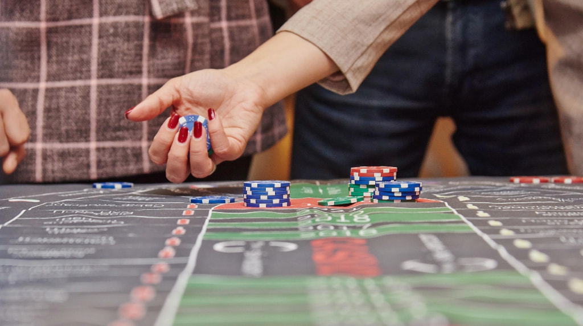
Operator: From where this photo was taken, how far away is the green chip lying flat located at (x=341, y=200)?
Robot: 63.7 cm.
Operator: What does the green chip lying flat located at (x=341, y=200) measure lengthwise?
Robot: 3.8 cm.
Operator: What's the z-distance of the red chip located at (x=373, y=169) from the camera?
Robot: 69.9 cm.
